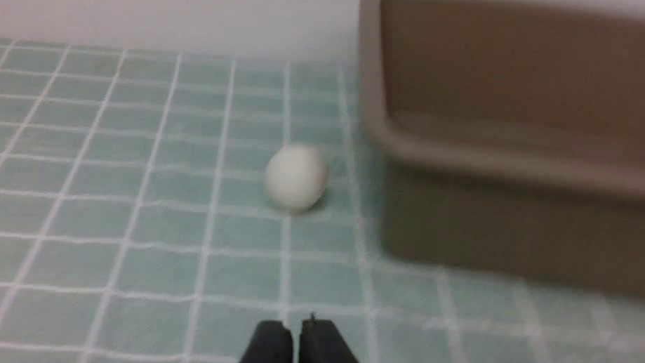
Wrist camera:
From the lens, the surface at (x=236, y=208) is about 40.6 centimeters away.
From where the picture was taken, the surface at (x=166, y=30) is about 56.2 centimeters away.
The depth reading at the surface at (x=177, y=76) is 53.9 centimeters.
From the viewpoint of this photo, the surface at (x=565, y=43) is 49.3 centimeters away.
